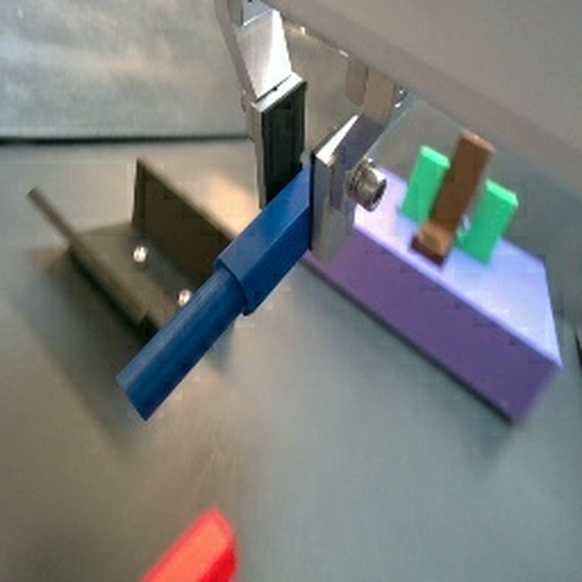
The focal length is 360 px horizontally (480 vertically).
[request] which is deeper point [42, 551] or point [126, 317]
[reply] point [126, 317]
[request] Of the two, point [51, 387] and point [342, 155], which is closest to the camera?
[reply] point [342, 155]
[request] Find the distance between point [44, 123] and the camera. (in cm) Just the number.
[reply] 36.1
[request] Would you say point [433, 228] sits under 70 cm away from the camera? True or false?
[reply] True
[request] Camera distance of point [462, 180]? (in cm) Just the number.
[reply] 34.8
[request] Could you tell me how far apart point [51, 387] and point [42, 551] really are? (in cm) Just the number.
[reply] 6.6
